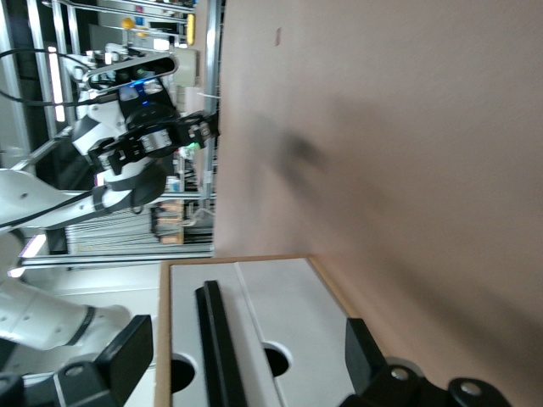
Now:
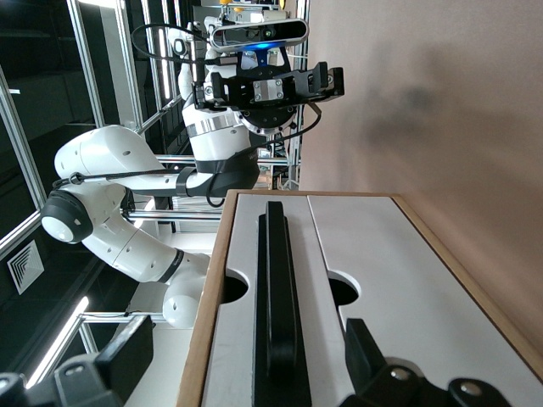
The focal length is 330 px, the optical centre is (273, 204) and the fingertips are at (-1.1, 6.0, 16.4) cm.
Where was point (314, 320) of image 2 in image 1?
[257, 395]
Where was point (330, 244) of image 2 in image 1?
[261, 314]
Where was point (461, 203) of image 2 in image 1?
[361, 271]
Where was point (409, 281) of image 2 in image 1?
[328, 344]
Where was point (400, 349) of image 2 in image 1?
out of view
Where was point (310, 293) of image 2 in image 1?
[250, 368]
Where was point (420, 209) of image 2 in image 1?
[330, 270]
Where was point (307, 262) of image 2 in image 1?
[244, 335]
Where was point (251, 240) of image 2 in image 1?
[191, 318]
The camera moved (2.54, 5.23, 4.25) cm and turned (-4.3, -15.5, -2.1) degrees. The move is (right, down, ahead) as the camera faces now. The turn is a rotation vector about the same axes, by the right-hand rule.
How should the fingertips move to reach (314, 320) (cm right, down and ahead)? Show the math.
Match in image 1: (257, 395)
Lens distortion: small
With the camera's turn undone = (257, 395) rotated by (4.3, 15.5, 2.1) degrees = (340, 368)
Parallax in y = 368 - 320 = 48 px
Pixels from centre = 368 - 204 = 164 px
Depth = (focal length * move down - pixels from centre * move ahead) / parallax = (330 * 5.23 - 164 * 4.25) / 48 = (1725.9 - 697) / 48 = 1028.9 / 48 = 21.4 cm
Right of the camera = (x - centre x) * depth / focal length = (314 - 273) * 21.4 / 330 = 2.7 cm
Down from the camera = (y - centre y) * depth / focal length = (320 - 204) * 21.4 / 330 = 7.5 cm
From the fingertips = (right, down, depth) - fingertips = (2.7, 7.5, 21.4) - (-1.1, 6.0, 16.4) = (3.8, 1.5, 5.0) cm
Between the fingers? no
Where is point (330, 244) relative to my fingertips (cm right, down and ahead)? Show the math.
Match in image 1: (261, 314)
Lens distortion: small
With the camera's turn undone = (261, 314) rotated by (4.3, 15.5, 2.1) degrees = (347, 291)
Parallax in y = 291 - 244 = 47 px
Pixels from centre = 291 - 204 = 87 px
Depth = (focal length * move down - pixels from centre * move ahead) / parallax = (330 * 5.23 - 87 * 4.25) / 47 = (1725.9 - 369.75) / 47 = 1356.15 / 47 = 28.9 cm
Right of the camera = (x - centre x) * depth / focal length = (330 - 273) * 28.9 / 330 = 5.0 cm
Down from the camera = (y - centre y) * depth / focal length = (244 - 204) * 28.9 / 330 = 3.5 cm
From the fingertips = (right, down, depth) - fingertips = (5.0, 3.5, 28.9) - (-1.1, 6.0, 16.4) = (6.1, -2.5, 12.5) cm
Between the fingers? no
